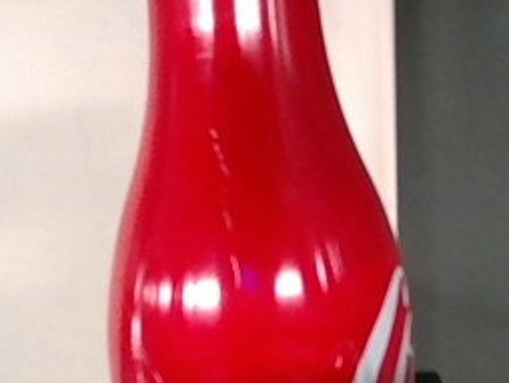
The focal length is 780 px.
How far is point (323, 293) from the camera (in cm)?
11.0
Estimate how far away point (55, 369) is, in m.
0.245
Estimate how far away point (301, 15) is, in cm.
11.6
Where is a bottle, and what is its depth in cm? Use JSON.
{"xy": [261, 361], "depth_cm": 10.8}
